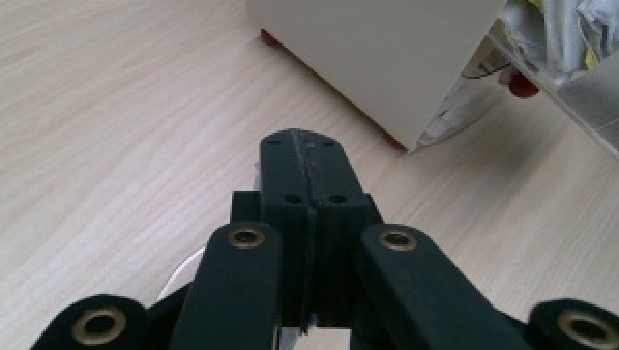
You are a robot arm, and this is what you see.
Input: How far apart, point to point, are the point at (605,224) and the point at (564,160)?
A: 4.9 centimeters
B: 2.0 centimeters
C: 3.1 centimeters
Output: A
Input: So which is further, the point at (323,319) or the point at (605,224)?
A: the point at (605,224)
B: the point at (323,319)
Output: A
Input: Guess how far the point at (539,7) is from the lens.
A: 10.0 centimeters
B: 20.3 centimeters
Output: B
